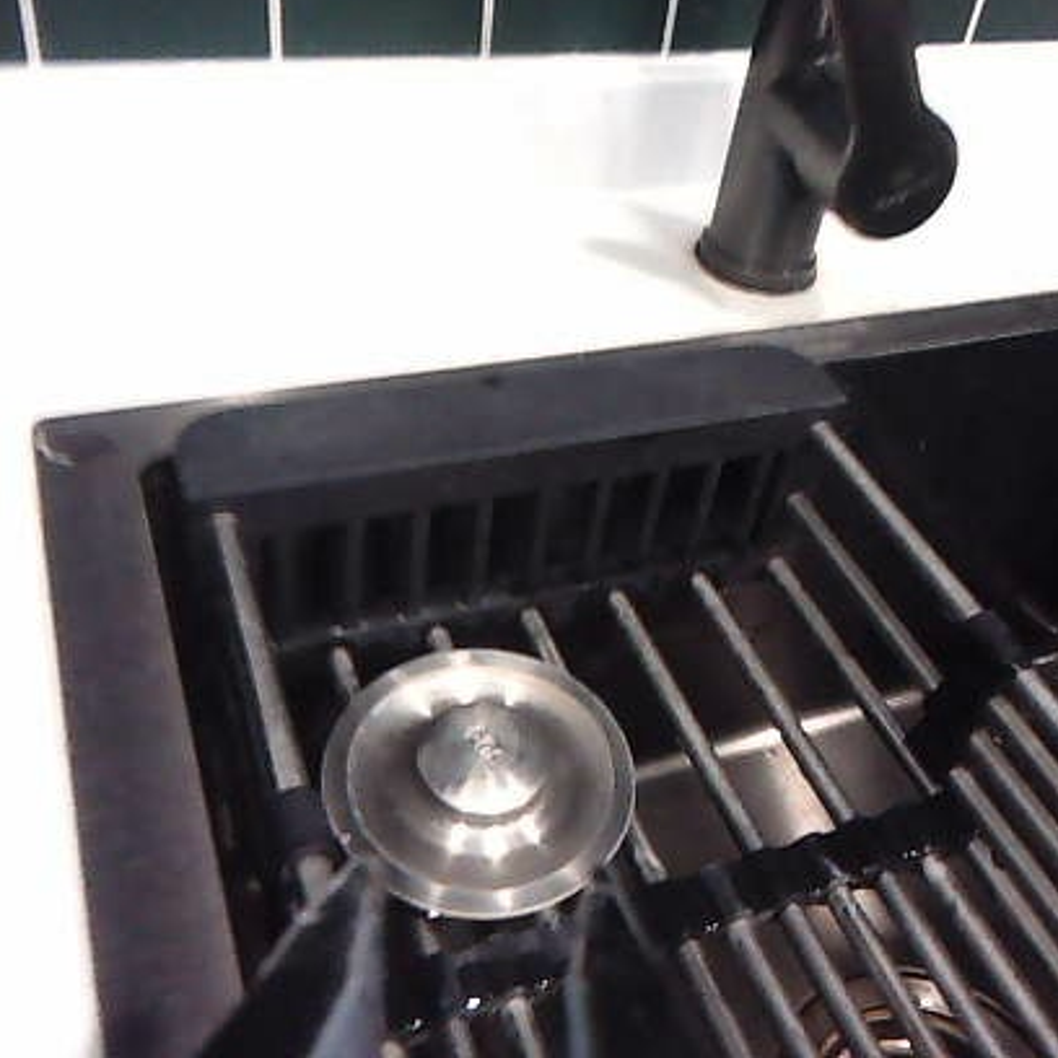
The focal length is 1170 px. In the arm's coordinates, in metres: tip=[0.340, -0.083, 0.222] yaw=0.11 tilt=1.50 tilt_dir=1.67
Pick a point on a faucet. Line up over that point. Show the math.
Faucet: at (838, 130)
Spot straight below the gripper: below the picture
Offset right in the picture: about 0.085 m
Offset up in the picture: about 0.304 m
Picture right, in the arm's axes = (cos(yaw), sin(yaw)) = (cos(0.11), sin(0.11)) = (0.994, 0.110)
Picture up, in the arm's axes = (-sin(yaw), cos(yaw)) = (-0.110, 0.994)
Move = offset right * picture right + offset up * picture up = 0.085 * (0.994, 0.110) + 0.304 * (-0.110, 0.994) = (0.051, 0.312) m
Target = tip + move = (0.340, -0.083) + (0.051, 0.312) = (0.391, 0.229) m
Distance to move = sqrt(0.051^2 + 0.312^2) = 0.316 m
Lined up before the move (within 0.02 m)? 0.316 >= 0.02, so no
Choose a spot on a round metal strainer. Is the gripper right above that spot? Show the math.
Round metal strainer: at (475, 766)
Spot straight below the gripper: below the picture
Offset right in the picture: about -0.013 m
Offset up in the picture: about 0.159 m
Picture right, in the arm's axes = (cos(yaw), sin(yaw)) = (cos(0.11), sin(0.11)) = (0.994, 0.110)
Picture up, in the arm's axes = (-sin(yaw), cos(yaw)) = (-0.110, 0.994)
Move = offset right * picture right + offset up * picture up = -0.013 * (0.994, 0.110) + 0.159 * (-0.110, 0.994) = (-0.030, 0.157) m
Target = tip + move = (0.340, -0.083) + (-0.030, 0.157) = (0.310, 0.074) m
Distance to move = sqrt((-0.030)^2 + 0.157^2) = 0.160 m
Lined up (within 0.02 m)? 0.160 >= 0.02, so no
